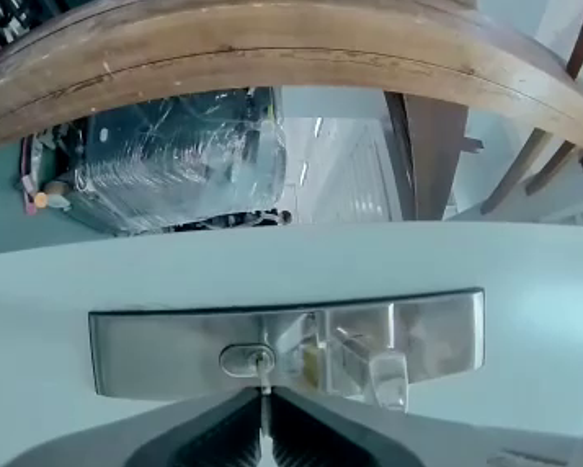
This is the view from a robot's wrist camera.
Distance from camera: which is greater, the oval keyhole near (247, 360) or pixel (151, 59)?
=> Pixel (151, 59)
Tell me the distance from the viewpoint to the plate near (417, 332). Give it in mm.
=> 170 mm
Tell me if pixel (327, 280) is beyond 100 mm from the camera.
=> Yes
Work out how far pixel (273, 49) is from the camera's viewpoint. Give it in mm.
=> 336 mm
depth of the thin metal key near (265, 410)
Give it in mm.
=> 88 mm
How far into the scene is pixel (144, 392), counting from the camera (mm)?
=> 132 mm
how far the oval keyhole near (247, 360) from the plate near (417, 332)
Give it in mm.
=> 128 mm
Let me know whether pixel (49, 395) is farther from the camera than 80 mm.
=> Yes
